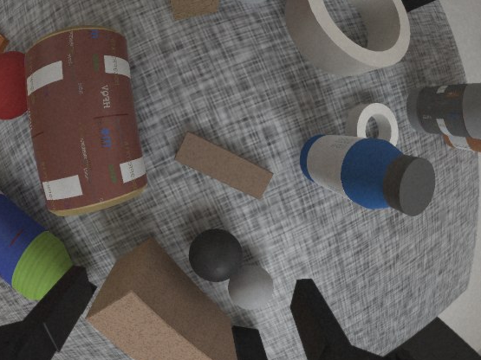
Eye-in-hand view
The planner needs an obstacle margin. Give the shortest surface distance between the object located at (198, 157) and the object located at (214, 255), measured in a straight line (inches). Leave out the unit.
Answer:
1.3
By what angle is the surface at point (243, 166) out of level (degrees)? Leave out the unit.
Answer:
0
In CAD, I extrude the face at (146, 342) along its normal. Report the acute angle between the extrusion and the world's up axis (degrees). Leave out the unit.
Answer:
0
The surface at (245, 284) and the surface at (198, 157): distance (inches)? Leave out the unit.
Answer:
4.2
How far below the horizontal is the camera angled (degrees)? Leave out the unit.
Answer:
75
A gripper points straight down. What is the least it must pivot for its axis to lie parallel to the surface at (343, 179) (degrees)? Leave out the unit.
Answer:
0
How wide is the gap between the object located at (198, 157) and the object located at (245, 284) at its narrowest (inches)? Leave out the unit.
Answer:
2.3
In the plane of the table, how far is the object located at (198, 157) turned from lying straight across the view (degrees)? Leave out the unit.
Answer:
28
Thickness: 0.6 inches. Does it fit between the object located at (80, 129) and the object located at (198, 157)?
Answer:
yes
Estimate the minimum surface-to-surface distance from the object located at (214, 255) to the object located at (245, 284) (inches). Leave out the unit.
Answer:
0.2
